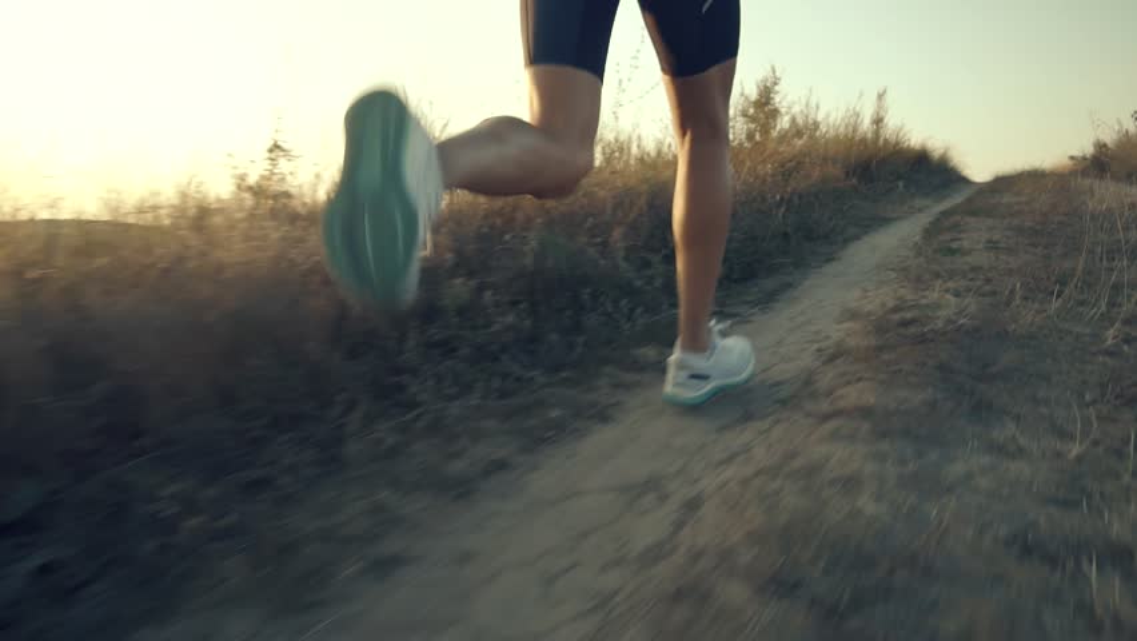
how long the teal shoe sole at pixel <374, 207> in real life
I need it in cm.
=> 25 cm.
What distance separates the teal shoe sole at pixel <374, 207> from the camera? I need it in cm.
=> 139 cm.
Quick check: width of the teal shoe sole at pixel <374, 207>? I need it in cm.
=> 10 cm.
